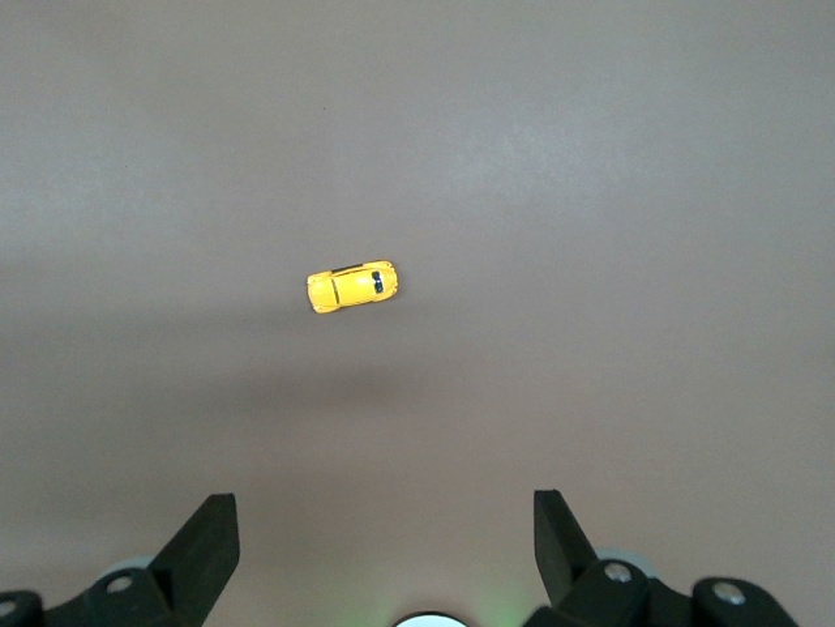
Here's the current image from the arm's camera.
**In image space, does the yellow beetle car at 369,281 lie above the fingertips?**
yes

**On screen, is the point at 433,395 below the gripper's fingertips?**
no

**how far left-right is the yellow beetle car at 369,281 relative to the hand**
left: 1.7 inches

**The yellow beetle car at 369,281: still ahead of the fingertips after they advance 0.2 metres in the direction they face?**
yes

